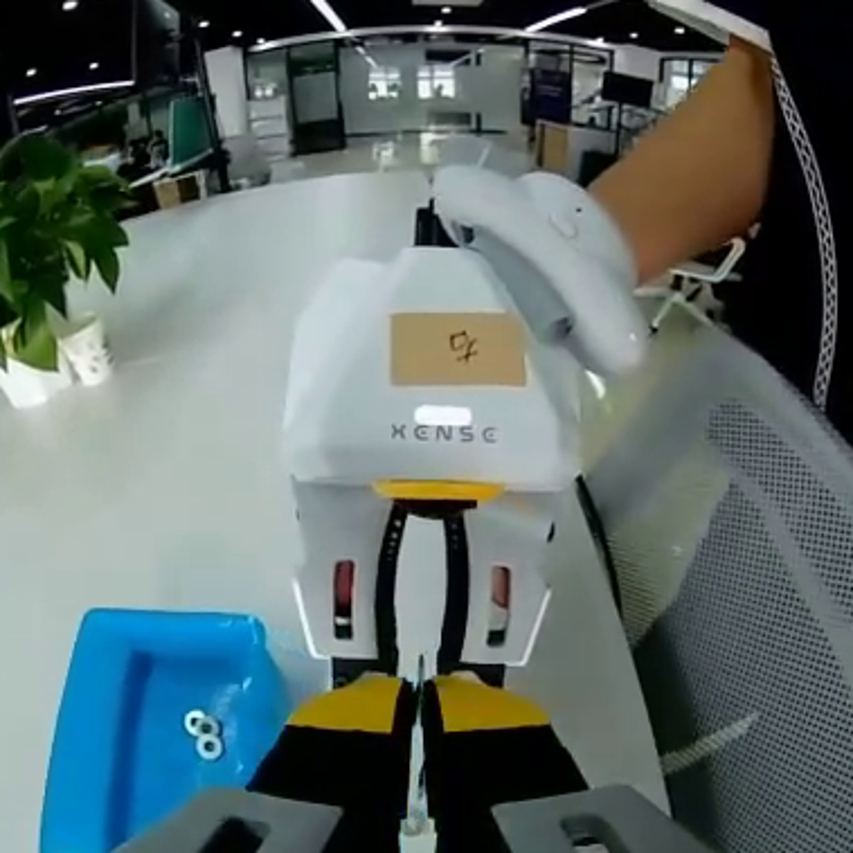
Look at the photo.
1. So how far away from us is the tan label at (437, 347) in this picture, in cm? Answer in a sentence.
The tan label at (437, 347) sits 8.7 centimetres from the camera.
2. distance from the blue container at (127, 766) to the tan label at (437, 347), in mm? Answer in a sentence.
The actual distance between the blue container at (127, 766) and the tan label at (437, 347) is close to 292 millimetres.
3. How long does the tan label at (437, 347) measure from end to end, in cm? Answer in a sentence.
From one end to the other, the tan label at (437, 347) is roughly 2.5 centimetres.
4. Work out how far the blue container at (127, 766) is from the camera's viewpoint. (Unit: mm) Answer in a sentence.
The distance between the lens and the blue container at (127, 766) is 203 millimetres.
